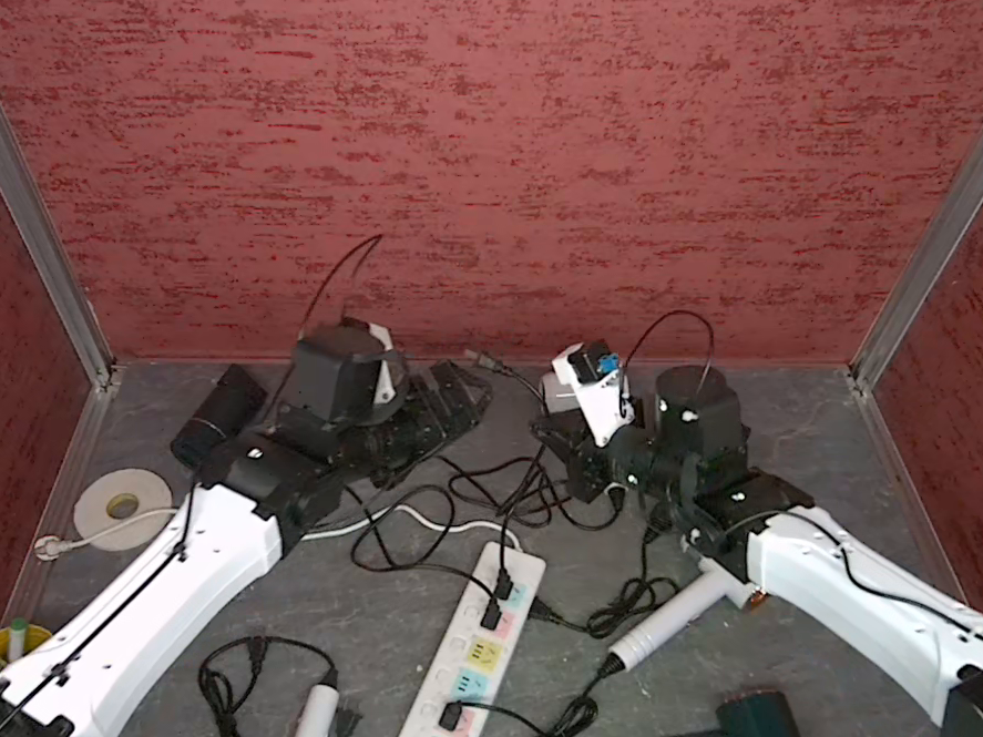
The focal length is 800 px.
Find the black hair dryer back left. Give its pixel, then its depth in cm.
(205, 438), 107.4 cm
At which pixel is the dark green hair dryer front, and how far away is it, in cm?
(757, 729), 83.5 cm
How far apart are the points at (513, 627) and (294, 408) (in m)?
0.452
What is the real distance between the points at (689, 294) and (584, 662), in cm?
55.4
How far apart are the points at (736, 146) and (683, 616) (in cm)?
57.1
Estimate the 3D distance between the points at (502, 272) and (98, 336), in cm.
61.9
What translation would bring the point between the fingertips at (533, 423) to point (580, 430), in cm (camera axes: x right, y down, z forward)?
3.5, 0.8, -8.3
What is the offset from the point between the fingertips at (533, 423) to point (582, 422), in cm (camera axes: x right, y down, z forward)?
3.5, 0.1, -9.3
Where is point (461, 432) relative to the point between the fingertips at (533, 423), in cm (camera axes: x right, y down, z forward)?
-7.7, 1.1, -14.6
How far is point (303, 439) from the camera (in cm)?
59.5
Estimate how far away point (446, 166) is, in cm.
100.0
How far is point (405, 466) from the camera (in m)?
0.706
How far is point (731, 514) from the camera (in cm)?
61.8
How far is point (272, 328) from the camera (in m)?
1.215
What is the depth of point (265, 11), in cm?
85.6
